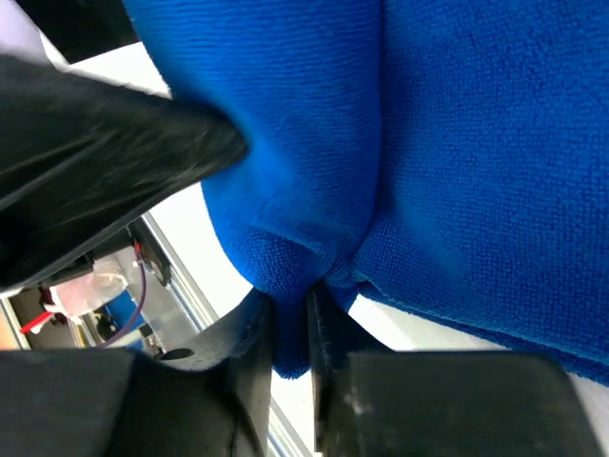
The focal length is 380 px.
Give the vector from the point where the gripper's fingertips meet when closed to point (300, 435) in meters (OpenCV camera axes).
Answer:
(0.000, 0.162, 0.183)

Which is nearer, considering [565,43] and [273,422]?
[565,43]

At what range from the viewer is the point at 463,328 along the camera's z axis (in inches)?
4.90

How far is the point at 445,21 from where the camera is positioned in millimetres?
82

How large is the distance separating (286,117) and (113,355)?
0.077 metres

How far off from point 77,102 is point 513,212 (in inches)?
4.08

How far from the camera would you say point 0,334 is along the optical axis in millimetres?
1571

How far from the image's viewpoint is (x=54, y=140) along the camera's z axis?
0.281 feet

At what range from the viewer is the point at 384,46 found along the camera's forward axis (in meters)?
0.095

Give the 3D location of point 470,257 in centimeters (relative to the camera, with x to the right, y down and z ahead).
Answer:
(4.5, 0.7, 10.3)

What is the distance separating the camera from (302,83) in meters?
0.091

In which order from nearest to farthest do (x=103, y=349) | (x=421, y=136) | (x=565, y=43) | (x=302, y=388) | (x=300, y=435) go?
(x=103, y=349)
(x=565, y=43)
(x=421, y=136)
(x=302, y=388)
(x=300, y=435)

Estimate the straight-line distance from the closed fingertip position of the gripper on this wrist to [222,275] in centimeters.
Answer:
18.2

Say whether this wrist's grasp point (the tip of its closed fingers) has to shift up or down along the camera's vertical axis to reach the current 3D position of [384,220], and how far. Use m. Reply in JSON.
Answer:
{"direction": "up", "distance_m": 0.023}

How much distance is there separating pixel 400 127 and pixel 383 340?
10.2 cm

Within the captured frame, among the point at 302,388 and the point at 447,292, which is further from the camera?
the point at 302,388

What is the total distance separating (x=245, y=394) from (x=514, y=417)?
0.165 ft

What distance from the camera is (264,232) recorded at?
11.6 cm

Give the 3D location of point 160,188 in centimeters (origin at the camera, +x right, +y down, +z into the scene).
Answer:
(-4.2, -1.2, 10.7)

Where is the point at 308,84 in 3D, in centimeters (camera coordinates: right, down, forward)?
(0.1, -3.6, 9.2)

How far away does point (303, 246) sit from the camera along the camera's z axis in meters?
0.117

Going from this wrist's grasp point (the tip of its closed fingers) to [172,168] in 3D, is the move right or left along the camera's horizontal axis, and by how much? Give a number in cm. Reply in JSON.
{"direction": "left", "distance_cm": 3.1}

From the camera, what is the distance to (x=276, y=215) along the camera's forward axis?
11.3cm

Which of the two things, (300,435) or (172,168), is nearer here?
(172,168)

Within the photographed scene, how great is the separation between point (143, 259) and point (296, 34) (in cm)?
50.4

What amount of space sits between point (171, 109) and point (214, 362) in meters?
0.063

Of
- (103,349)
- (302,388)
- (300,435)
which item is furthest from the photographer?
(300,435)
